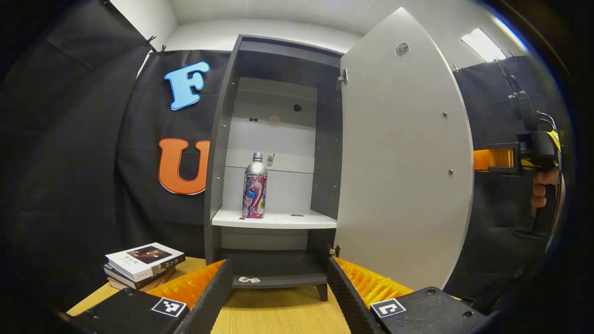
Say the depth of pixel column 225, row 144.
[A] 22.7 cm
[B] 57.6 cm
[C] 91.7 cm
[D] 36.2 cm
B
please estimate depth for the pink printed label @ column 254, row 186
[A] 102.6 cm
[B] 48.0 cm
B
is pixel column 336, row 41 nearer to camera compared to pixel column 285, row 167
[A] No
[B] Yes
A
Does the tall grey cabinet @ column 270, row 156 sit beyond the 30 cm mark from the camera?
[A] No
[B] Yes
B
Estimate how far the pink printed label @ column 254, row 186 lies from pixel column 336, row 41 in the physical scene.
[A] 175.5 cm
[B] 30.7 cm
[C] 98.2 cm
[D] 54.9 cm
A
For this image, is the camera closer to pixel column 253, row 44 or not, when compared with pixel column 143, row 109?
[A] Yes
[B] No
A
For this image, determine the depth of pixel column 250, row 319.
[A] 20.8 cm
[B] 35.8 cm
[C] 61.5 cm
B
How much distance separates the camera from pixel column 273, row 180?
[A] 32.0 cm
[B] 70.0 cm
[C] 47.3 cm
B
